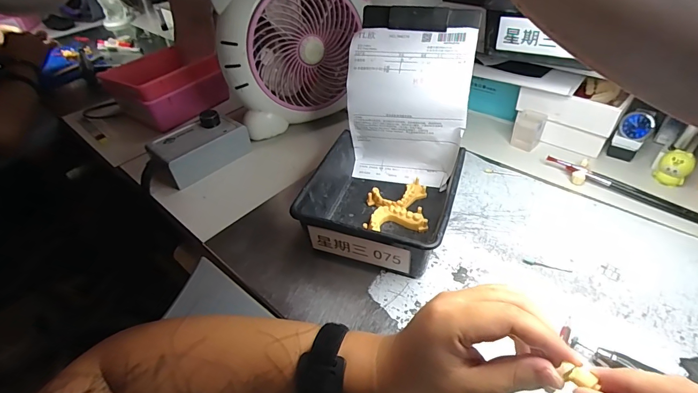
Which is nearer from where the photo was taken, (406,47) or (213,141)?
(406,47)

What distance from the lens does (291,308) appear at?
378 mm

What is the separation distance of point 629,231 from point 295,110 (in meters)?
0.495

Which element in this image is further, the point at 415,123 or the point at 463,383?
the point at 415,123

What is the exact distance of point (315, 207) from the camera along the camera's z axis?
1.437 feet

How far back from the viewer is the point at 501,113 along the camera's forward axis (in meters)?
0.641

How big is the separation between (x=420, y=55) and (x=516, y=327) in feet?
1.072

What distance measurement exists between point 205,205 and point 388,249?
297mm

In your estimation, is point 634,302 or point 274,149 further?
point 274,149

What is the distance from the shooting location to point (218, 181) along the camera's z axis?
1.836 ft

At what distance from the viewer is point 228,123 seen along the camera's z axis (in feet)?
1.962

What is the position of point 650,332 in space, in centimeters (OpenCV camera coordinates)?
(27.5, 12.4, 33.6)

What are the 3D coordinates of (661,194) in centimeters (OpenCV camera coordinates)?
(40.5, -0.2, 47.7)

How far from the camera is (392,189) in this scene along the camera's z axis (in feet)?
1.644

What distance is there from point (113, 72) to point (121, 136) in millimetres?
120

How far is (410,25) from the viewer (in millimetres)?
437

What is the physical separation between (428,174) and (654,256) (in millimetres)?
264

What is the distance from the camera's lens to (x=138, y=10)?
142.8cm

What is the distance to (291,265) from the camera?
0.427m

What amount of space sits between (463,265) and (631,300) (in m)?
0.159

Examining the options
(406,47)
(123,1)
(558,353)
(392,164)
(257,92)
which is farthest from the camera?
(123,1)

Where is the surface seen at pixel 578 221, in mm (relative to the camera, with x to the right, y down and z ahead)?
(277, 30, 444)

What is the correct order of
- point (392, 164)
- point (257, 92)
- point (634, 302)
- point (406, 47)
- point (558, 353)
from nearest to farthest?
point (558, 353) → point (634, 302) → point (406, 47) → point (392, 164) → point (257, 92)
